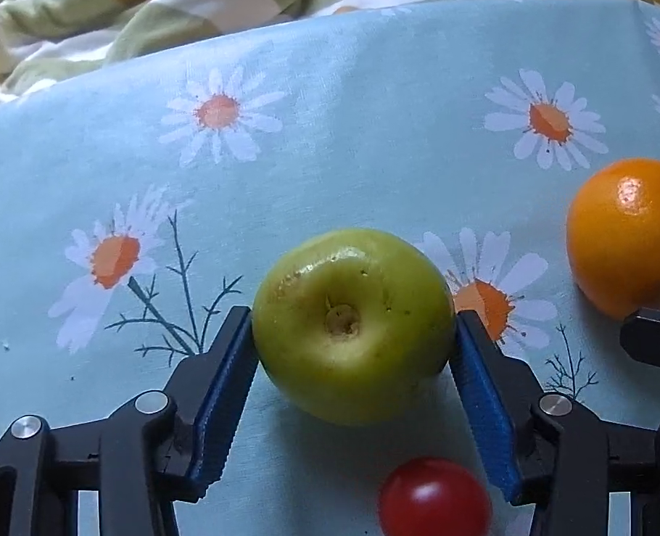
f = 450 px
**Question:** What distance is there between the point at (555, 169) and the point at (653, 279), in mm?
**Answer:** 74

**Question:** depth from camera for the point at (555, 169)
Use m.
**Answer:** 0.167

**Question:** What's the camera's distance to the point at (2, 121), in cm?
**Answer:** 18.0

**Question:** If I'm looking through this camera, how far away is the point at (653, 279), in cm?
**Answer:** 10.9

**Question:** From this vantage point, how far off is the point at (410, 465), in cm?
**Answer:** 11.4

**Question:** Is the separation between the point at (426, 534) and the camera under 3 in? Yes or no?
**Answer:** no

